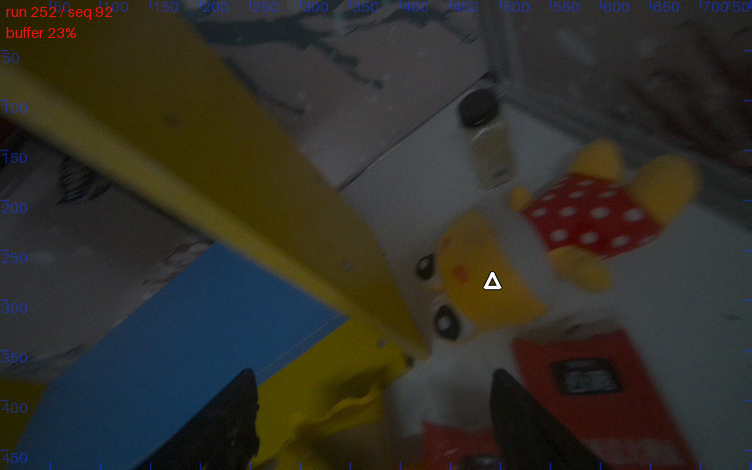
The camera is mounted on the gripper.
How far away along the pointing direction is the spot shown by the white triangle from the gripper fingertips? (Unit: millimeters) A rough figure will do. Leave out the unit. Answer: 102
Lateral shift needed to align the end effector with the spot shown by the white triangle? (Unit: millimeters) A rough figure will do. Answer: right by 93
